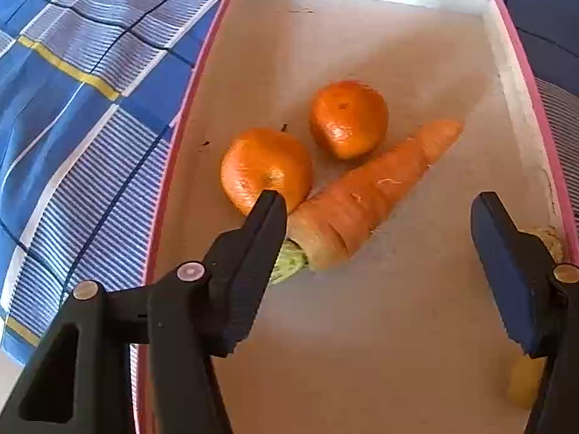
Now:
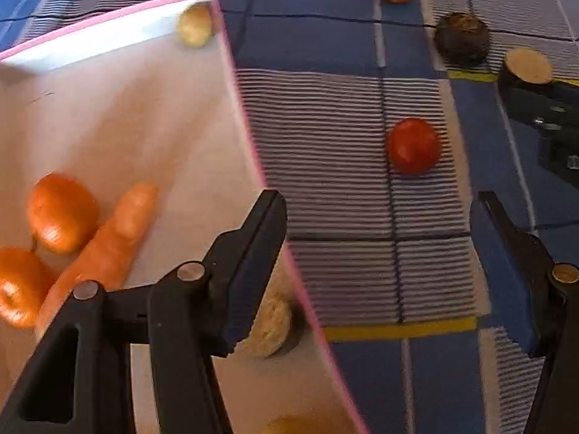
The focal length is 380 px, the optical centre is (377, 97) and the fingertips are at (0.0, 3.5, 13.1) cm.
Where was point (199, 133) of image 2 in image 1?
[476, 99]
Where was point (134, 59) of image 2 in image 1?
[406, 16]
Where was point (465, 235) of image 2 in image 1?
out of view
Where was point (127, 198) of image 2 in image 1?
[435, 126]
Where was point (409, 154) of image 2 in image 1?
out of view
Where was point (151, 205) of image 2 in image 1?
[451, 140]
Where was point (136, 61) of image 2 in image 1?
[409, 19]
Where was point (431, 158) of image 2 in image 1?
out of view
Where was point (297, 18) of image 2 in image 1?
[540, 39]
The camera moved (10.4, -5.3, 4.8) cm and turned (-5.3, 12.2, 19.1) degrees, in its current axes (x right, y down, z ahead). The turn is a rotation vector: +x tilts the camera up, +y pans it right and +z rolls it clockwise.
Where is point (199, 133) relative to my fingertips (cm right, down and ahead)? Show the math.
In image 1: (476, 99)
Lens distortion: too large to triangulate
Depth by eye ~ 19.4 cm
Right of the camera ~ -9.9 cm
Down from the camera ~ 2.0 cm
From the fingertips = (right, down, depth) - fingertips = (-9.9, 2.0, 19.4) - (0.0, 3.5, 13.1) = (-9.9, -1.5, 6.3) cm
Would closing now pinch that exact spot? no
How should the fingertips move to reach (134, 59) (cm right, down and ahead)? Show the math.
In image 1: (406, 16)
Lens distortion: too large to triangulate
Depth by eye ~ 21.4 cm
Right of the camera ~ -16.1 cm
Down from the camera ~ -2.6 cm
From the fingertips = (right, down, depth) - fingertips = (-16.1, -2.6, 21.4) - (0.0, 3.5, 13.1) = (-16.1, -6.1, 8.3) cm
Would closing now pinch that exact spot? no
